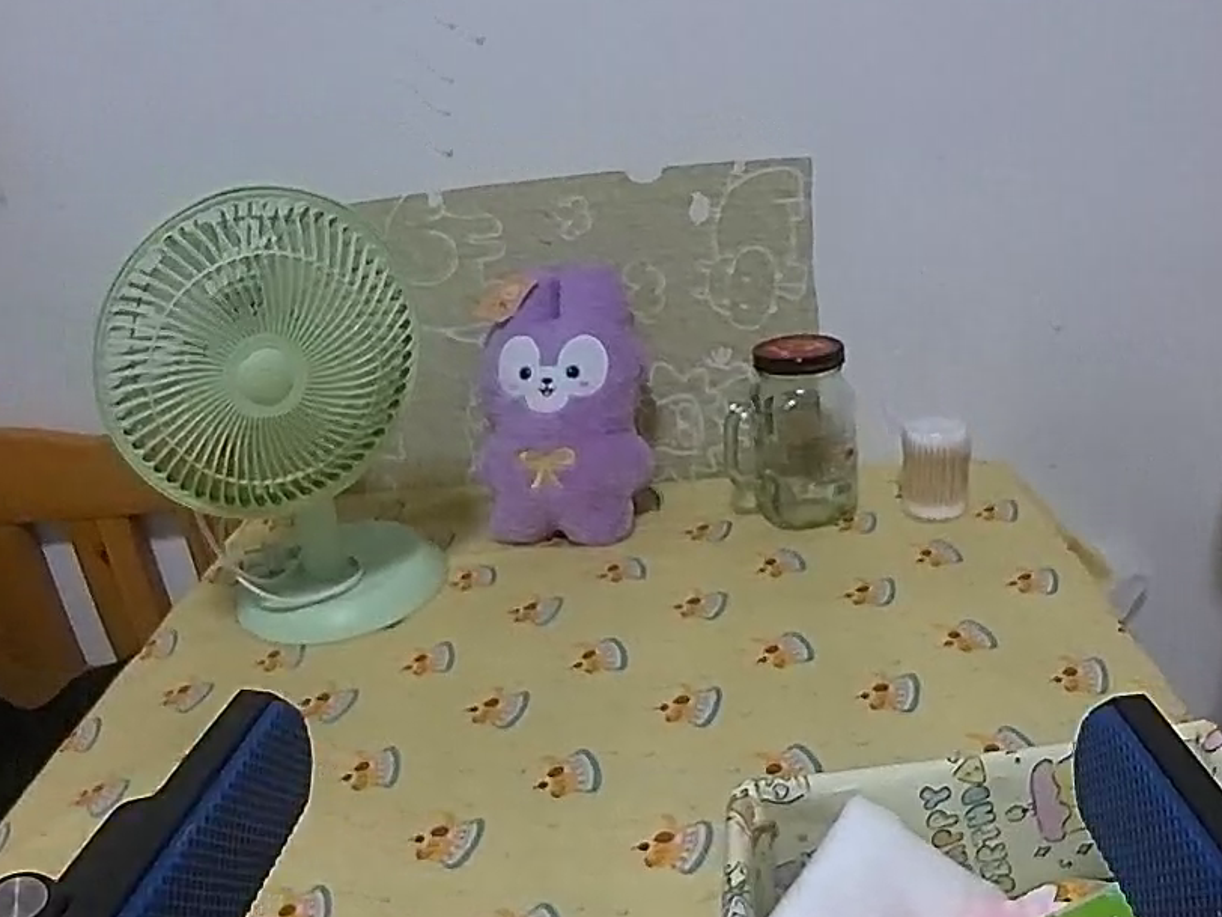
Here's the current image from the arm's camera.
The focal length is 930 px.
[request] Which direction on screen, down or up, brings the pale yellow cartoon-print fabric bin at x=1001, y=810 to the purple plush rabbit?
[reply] Up.
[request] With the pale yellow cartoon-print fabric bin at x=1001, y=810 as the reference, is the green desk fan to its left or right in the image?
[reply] Left.
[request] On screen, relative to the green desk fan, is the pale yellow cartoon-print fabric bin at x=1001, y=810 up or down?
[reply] Down.
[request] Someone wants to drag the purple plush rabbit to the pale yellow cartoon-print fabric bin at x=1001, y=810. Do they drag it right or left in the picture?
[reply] Right.
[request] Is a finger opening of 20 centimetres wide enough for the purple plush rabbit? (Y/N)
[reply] Y.
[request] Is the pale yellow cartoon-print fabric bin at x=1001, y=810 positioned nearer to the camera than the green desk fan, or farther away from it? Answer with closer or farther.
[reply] Closer.
